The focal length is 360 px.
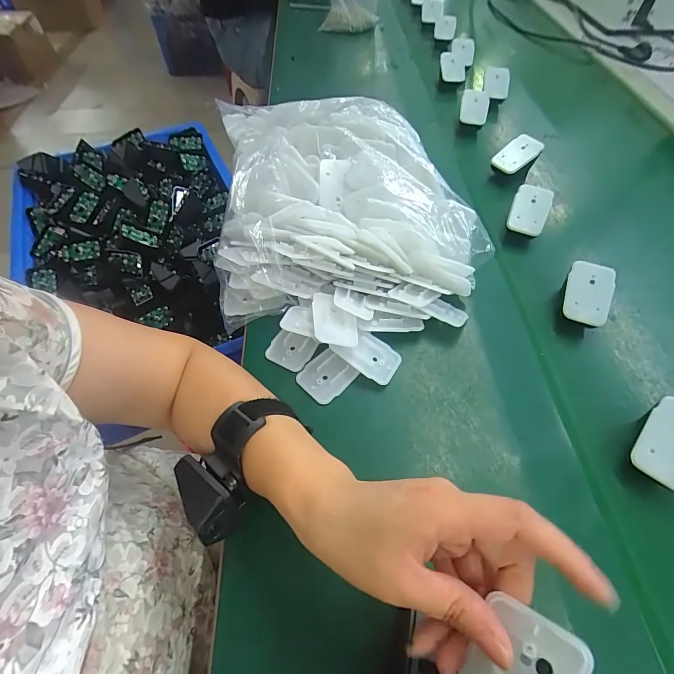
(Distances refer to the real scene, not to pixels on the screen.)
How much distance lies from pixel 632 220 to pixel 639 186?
0.066m

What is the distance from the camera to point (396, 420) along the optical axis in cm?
33.5

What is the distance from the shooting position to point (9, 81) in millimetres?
1551

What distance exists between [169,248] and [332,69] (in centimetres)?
50.8

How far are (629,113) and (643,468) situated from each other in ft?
2.584

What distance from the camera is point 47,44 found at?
1.593 m

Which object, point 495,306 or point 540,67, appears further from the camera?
point 540,67

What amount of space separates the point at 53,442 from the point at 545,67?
3.382 ft

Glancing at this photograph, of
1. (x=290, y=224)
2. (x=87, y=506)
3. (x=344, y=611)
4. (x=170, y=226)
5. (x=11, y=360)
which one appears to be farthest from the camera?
(x=170, y=226)

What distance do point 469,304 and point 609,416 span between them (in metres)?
0.166

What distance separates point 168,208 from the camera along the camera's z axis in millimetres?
637

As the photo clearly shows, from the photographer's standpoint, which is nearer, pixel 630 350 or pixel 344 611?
pixel 344 611

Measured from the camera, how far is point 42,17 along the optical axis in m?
1.565

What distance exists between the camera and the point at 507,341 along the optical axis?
0.373 metres

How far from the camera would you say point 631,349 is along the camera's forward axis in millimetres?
371

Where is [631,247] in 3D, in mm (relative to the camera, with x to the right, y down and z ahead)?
(625, -191, 771)

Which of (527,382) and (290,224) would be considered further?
(290,224)

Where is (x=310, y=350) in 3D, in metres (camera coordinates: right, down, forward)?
(-0.027, 0.013, 0.373)

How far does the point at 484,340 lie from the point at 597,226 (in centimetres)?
66.3

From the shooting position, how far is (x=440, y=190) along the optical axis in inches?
15.06

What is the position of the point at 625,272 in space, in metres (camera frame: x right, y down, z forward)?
(0.628, -0.140, 0.792)

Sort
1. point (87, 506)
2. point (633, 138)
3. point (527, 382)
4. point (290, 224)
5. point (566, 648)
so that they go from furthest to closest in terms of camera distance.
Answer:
1. point (633, 138)
2. point (290, 224)
3. point (527, 382)
4. point (87, 506)
5. point (566, 648)

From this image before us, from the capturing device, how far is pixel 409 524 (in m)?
0.172
